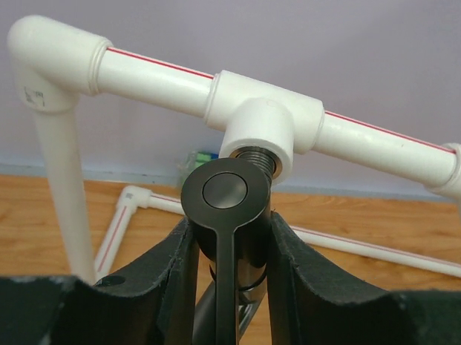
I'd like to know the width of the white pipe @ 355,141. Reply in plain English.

The white pipe @ 355,141 measures 2 cm across.

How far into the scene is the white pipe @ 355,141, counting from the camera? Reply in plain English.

The white pipe @ 355,141 lies at roughly 18 cm from the camera.

